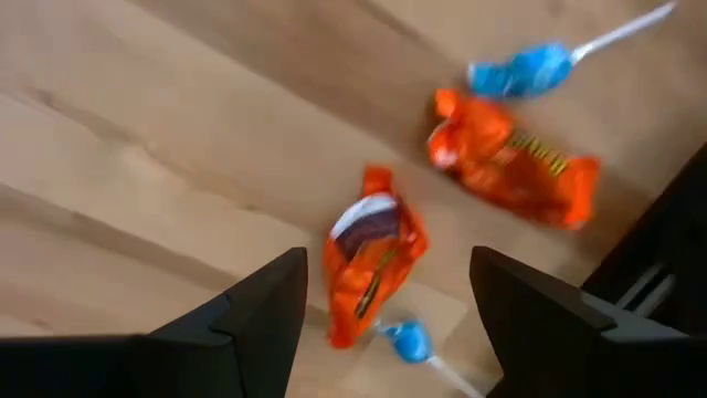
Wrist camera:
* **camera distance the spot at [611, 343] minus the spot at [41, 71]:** -8 cm
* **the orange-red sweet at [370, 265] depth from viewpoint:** 14 cm
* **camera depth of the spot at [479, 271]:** 10 cm
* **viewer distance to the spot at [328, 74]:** 14 cm
